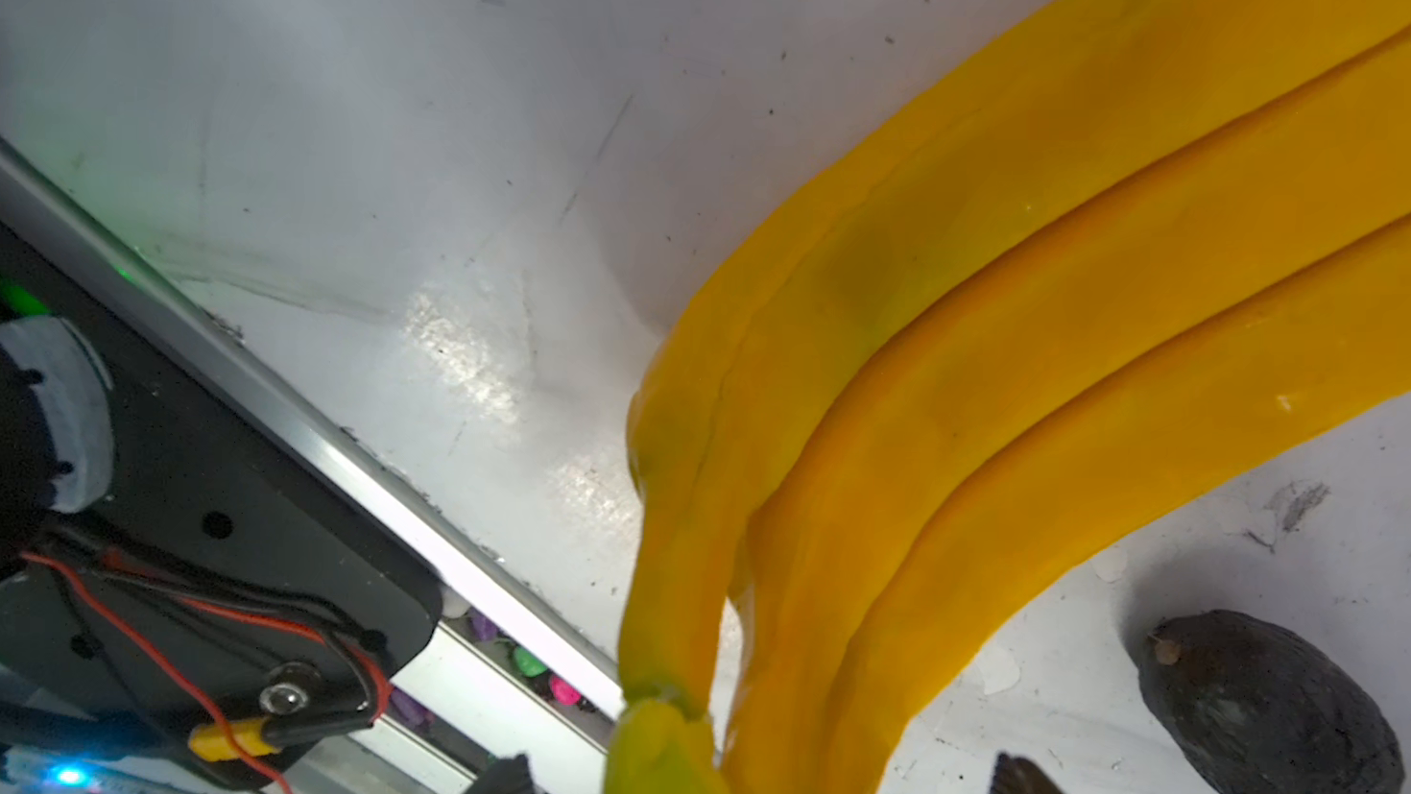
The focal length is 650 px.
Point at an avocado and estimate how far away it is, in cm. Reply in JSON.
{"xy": [1272, 721], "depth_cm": 17.7}
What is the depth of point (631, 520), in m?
0.165
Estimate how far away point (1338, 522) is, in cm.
21.5
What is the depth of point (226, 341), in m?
0.134
